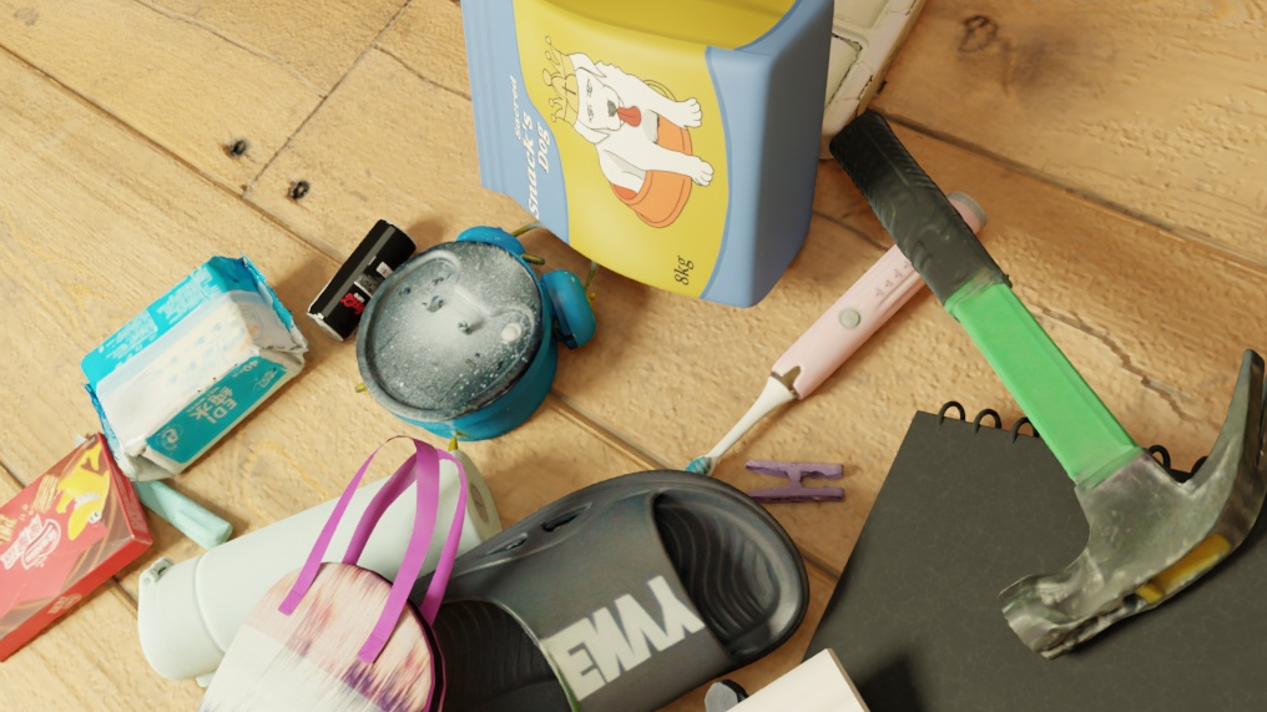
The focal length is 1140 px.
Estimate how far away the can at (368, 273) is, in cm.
74.3
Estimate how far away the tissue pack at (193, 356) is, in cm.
73.9
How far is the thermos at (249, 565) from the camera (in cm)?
63.7
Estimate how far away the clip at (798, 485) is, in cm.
59.5
